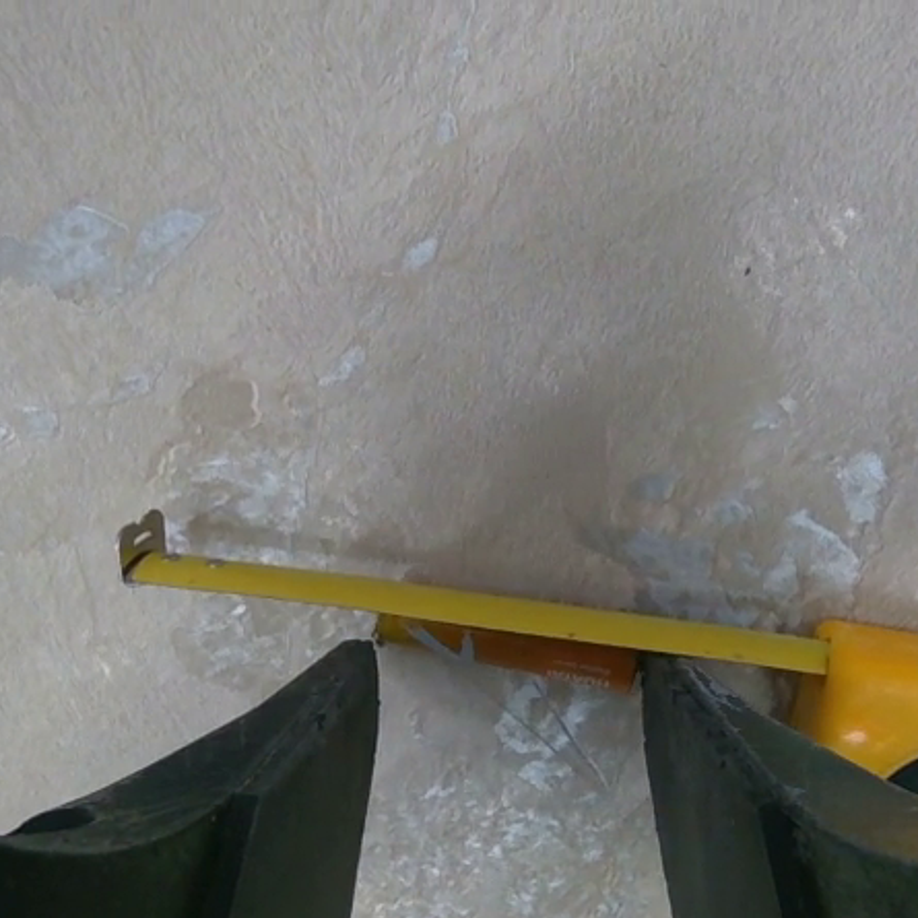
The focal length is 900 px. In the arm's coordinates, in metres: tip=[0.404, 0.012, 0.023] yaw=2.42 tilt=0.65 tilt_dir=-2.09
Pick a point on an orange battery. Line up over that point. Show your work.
Orange battery: at (597, 665)
Spot straight below the gripper: (511, 660)
Error right in the picture ≈ 0.015 m
Error up in the picture ≈ 0.000 m
Picture right, in the arm's axes = (cos(yaw), sin(yaw)) = (cos(2.42), sin(2.42)) = (-0.751, 0.661)
Picture up, in the arm's axes = (-sin(yaw), cos(yaw)) = (-0.661, -0.751)
Move = error right · picture right + error up · picture up = 0.015 · (-0.751, 0.661) + 0.000 · (-0.661, -0.751) = (-0.011, 0.010) m
Target = tip + move = (0.404, 0.012) + (-0.011, 0.010) = (0.393, 0.022) m
Distance to move = √((-0.011)² + 0.010²) = 0.015 m
Lined up before the move (within 0.02 m)? 0.015 < 0.02, so yes
